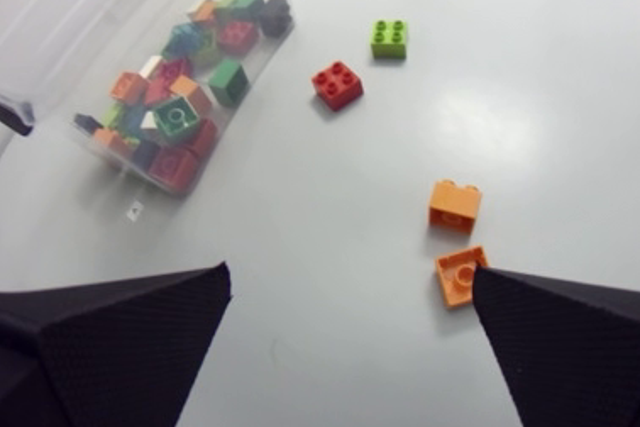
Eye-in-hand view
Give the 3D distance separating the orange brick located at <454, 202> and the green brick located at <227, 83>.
215 millimetres.
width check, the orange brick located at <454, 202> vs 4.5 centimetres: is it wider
No.
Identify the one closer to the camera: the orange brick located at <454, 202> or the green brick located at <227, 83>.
The orange brick.
